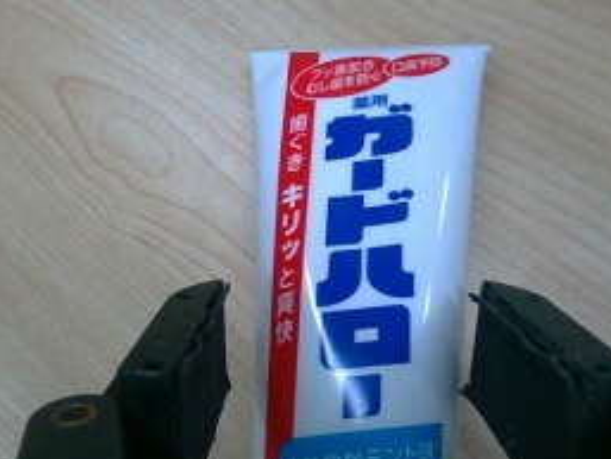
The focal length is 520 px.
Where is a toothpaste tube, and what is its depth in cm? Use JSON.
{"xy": [362, 296], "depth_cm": 10.7}
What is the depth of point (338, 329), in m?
0.106
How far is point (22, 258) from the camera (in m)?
0.143
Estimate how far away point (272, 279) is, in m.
0.111
